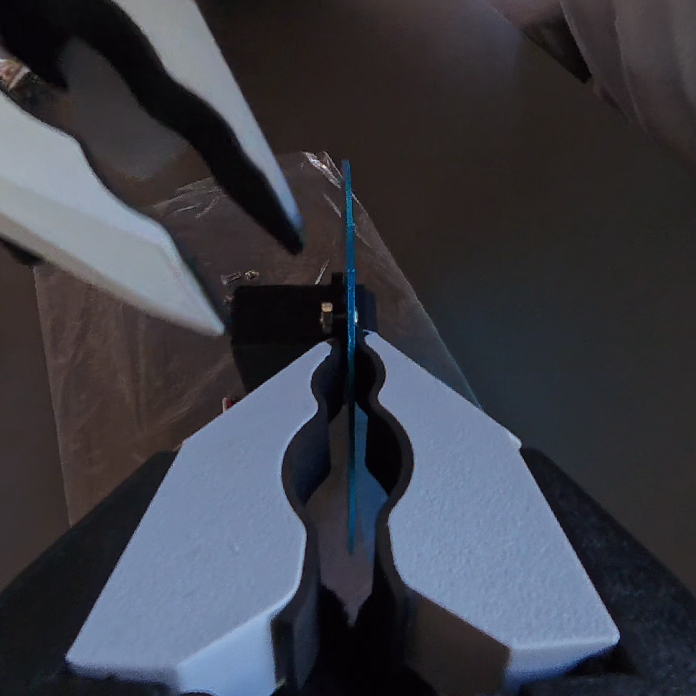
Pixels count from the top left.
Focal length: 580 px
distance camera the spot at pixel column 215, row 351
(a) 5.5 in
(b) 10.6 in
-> (b) 10.6 in
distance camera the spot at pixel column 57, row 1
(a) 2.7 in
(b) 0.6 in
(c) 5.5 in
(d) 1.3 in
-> (c) 5.5 in
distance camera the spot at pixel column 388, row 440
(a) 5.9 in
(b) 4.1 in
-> (b) 4.1 in
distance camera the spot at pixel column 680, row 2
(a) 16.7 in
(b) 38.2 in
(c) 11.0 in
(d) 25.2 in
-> (c) 11.0 in
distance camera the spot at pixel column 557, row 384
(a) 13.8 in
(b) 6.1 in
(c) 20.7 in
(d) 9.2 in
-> (d) 9.2 in
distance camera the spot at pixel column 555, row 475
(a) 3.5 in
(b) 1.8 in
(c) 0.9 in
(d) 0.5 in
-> (a) 3.5 in
